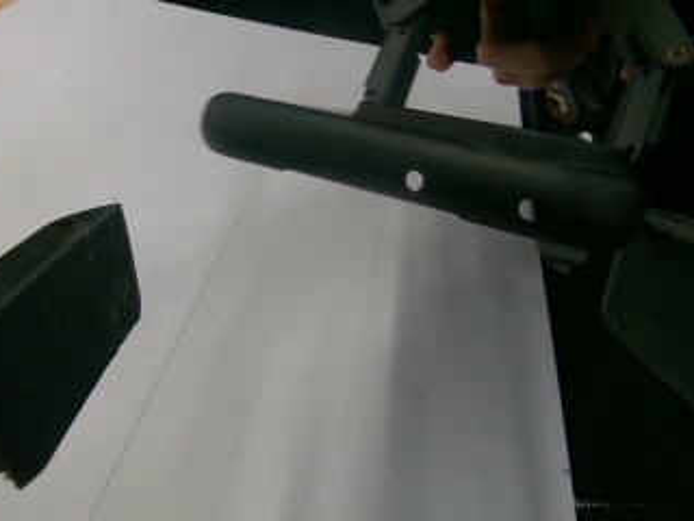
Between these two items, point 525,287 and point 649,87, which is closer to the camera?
point 649,87

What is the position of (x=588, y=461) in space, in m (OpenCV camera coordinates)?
(0.117, 0.097, 0.228)

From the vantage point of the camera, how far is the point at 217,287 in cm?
26.7

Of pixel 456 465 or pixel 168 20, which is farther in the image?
pixel 168 20

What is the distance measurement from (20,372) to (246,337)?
0.191 m

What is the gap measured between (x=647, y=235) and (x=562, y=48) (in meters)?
0.174

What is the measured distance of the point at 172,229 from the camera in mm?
292

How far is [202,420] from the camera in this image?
0.709 ft

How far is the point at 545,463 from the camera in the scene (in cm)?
22.5

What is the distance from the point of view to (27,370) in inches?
2.39

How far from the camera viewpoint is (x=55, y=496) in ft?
0.615

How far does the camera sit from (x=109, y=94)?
1.240 feet

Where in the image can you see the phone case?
(423,168)

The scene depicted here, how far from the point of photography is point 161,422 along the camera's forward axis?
21.3 centimetres

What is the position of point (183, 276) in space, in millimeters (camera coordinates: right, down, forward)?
(-94, 9, 269)

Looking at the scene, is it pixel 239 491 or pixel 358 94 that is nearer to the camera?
pixel 239 491

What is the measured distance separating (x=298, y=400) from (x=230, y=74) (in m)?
0.317

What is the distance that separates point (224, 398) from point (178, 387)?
0.90 inches
